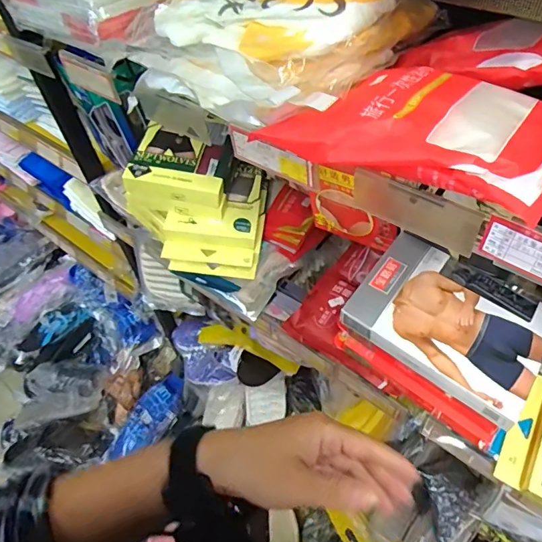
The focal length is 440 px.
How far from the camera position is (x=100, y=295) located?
1443 mm

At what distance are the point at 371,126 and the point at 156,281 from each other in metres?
0.811

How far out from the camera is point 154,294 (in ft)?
3.476

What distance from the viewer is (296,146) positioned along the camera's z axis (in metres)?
0.346

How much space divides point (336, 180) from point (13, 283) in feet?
4.298

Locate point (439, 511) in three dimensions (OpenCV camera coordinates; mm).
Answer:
(305, 423, 837)

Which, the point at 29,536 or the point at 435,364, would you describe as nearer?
the point at 29,536

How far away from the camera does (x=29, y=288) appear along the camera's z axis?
1493mm

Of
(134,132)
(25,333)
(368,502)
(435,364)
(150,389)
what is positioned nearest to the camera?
(368,502)

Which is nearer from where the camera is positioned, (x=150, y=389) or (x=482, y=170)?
(x=482, y=170)

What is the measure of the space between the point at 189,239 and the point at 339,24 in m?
0.379

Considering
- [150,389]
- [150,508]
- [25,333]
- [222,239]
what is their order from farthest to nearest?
[25,333], [150,389], [222,239], [150,508]

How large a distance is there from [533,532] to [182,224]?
2.156 ft

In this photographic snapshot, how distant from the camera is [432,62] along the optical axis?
402 millimetres

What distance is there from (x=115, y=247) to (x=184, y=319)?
11.94 inches

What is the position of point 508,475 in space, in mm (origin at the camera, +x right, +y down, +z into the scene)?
(256, 215, 489)

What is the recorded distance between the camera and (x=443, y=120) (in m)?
0.300

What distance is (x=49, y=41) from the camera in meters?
0.552

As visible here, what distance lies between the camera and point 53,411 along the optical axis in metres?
1.472

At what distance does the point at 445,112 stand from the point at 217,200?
36.9 centimetres

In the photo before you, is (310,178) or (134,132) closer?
(310,178)

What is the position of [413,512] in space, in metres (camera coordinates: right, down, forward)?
(0.278, 0.455, 0.903)

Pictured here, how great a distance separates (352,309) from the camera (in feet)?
1.651
